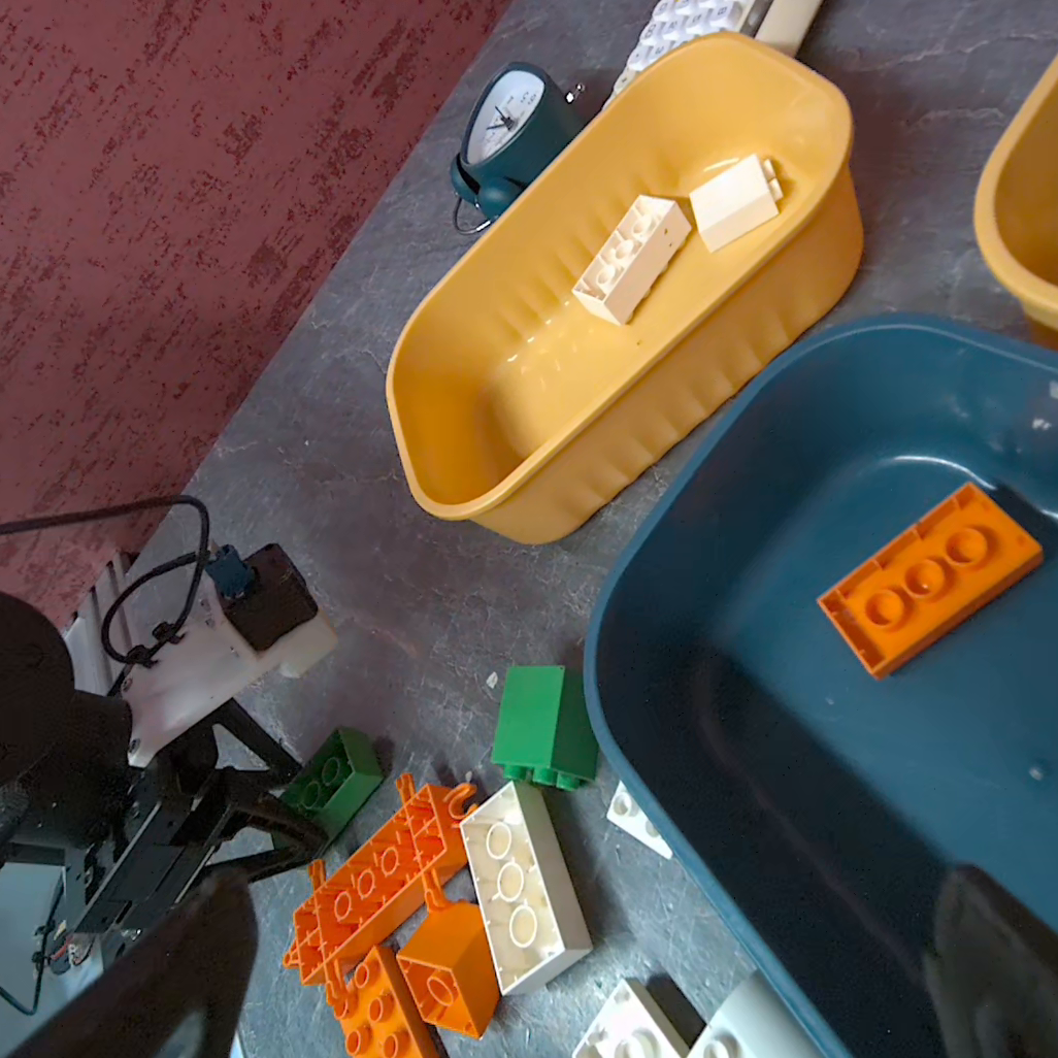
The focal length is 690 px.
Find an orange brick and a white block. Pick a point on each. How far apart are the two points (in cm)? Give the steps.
Orange brick: at (955, 559), depth ≈ 23.4 cm
White block: at (535, 929), depth ≈ 25.9 cm
Difference across the image ≈ 19.4 cm
Depth difference = 25.9 - 23.4 = 2.5 cm
Total distance = √(difference across the image² + depth difference²) = √(19.4² + 2.5²) = 19.6 cm
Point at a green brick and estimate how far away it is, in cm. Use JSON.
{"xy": [542, 749], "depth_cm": 27.7}
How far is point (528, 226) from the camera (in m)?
0.390
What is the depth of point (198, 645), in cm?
30.2
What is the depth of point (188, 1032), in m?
0.080
